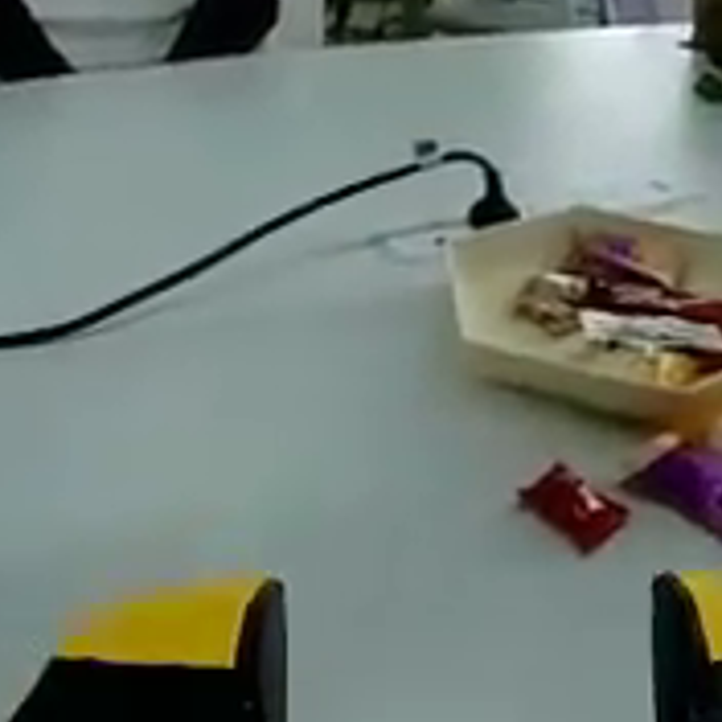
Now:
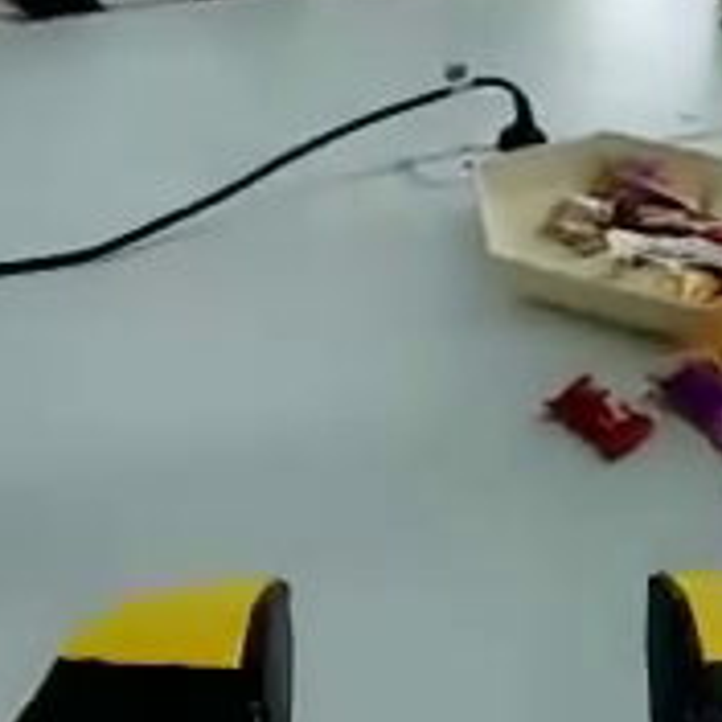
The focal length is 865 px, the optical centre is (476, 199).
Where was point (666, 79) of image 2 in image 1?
[639, 148]
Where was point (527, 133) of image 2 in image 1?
[497, 208]
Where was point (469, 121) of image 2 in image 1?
[439, 196]
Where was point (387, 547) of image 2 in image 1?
[361, 641]
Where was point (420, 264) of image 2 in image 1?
[391, 344]
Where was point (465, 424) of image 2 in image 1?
[439, 512]
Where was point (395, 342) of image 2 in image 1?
[367, 427]
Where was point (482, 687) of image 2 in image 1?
out of view
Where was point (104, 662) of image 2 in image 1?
on the gripper
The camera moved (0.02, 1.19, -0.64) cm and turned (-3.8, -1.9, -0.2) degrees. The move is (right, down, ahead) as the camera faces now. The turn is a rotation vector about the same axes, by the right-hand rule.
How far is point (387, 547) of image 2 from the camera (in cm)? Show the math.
Match in image 1: (361, 641)
Lens distortion: too large to triangulate
Depth ≈ 29.9 cm
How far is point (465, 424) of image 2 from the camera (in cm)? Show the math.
Match in image 1: (439, 512)
Lens distortion: too large to triangulate
Depth ≈ 36.5 cm
